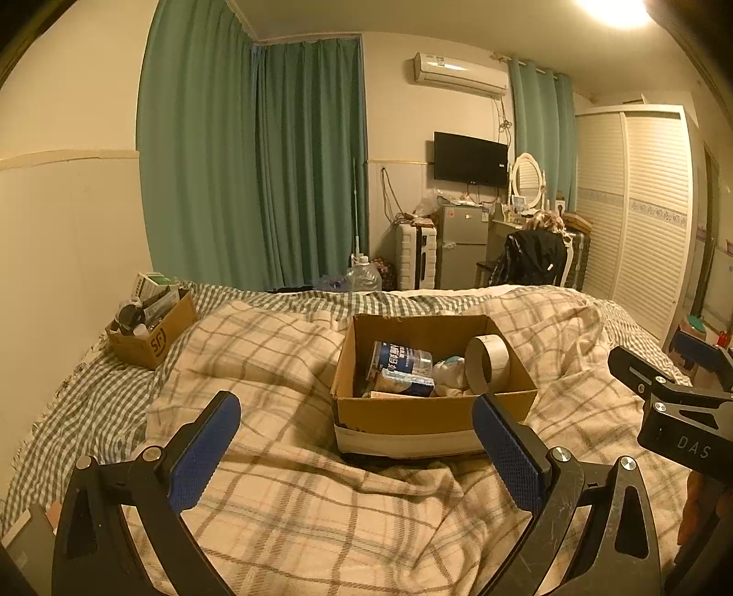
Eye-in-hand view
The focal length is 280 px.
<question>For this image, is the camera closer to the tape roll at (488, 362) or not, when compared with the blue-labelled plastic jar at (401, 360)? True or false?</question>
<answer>true</answer>
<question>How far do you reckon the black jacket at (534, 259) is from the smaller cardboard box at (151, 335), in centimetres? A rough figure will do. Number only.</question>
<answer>166</answer>
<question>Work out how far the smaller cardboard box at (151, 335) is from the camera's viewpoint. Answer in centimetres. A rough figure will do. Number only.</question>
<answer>47</answer>
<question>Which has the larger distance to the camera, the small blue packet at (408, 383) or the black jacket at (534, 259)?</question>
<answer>black jacket</answer>
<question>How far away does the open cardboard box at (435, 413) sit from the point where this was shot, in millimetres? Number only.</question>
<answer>249</answer>
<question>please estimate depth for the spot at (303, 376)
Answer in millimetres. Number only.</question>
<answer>376</answer>
